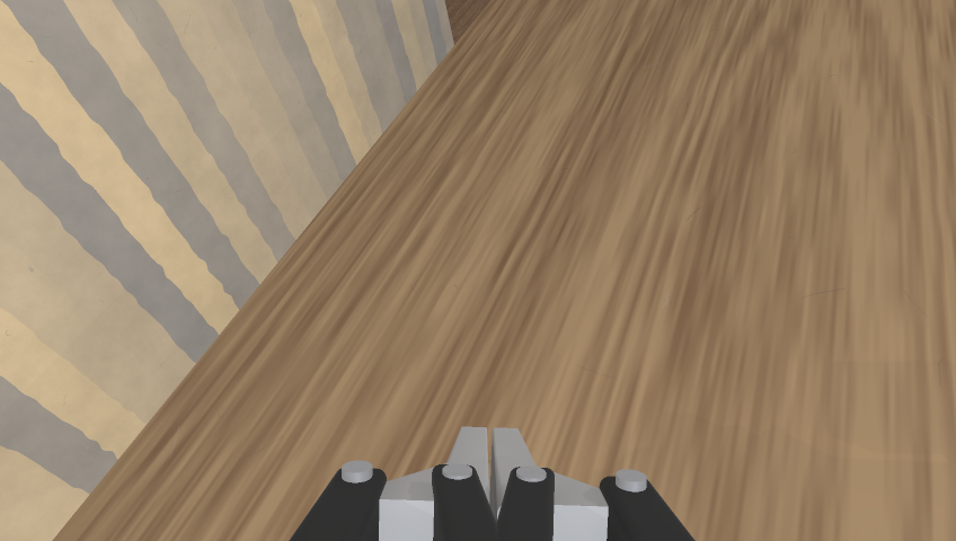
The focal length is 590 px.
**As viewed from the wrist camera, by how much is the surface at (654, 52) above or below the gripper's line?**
7.1in up

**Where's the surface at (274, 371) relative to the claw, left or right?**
left

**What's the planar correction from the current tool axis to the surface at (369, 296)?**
2.5in left, 0.4in up

